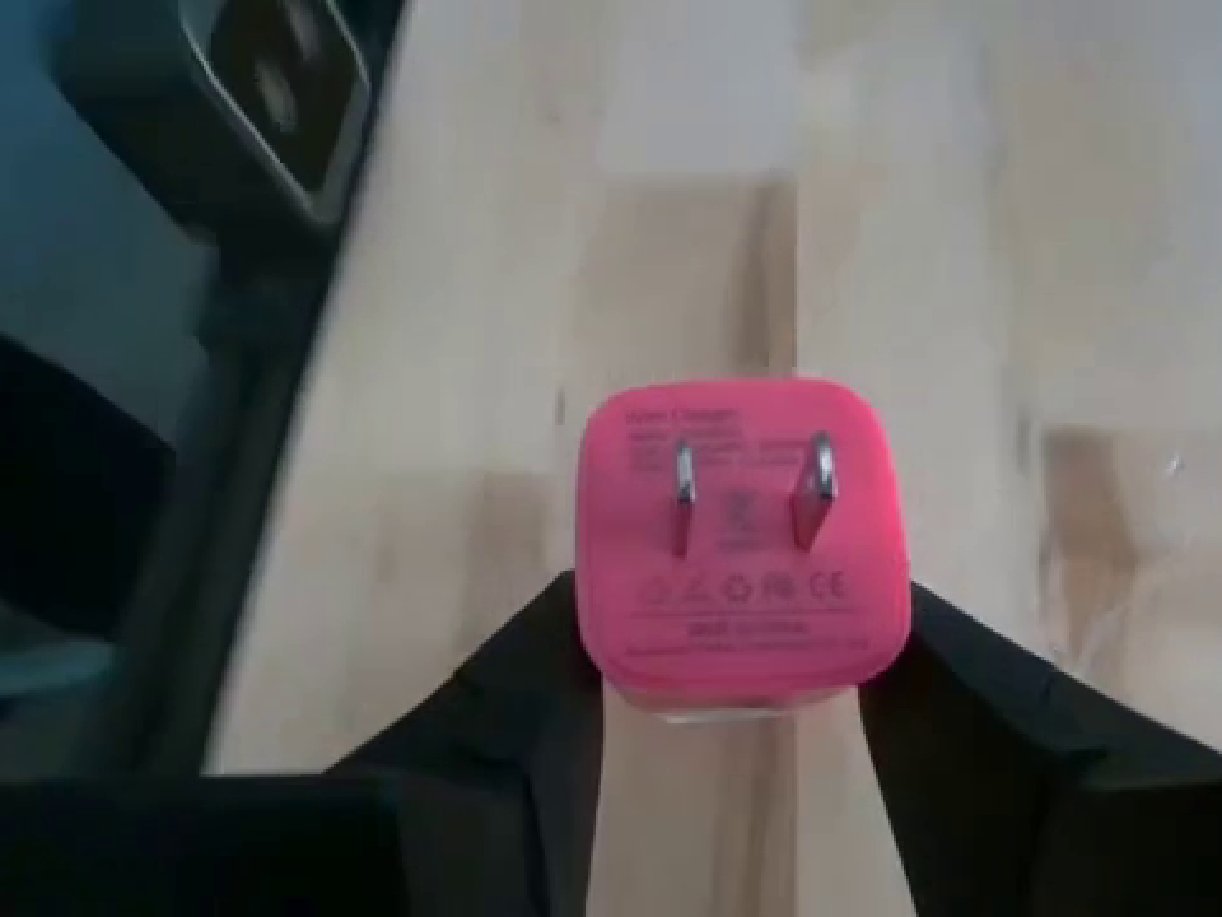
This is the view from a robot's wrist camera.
Q: check: width of the pink plug block at x=744, y=602 < 0.65 inches?
A: No
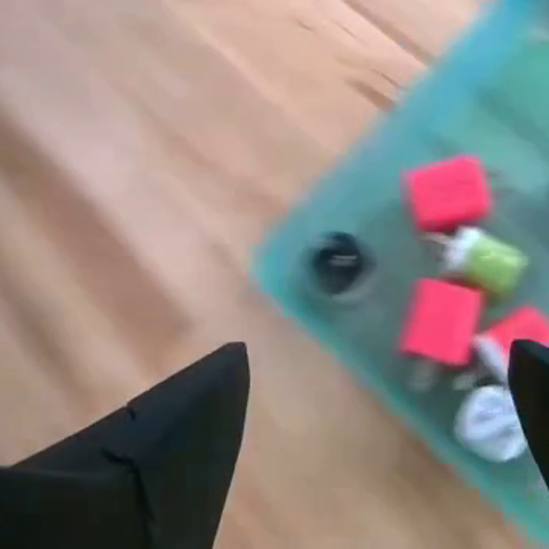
Q: check: width of the red block at x=449, y=192 < 3.3 inches?
A: Yes
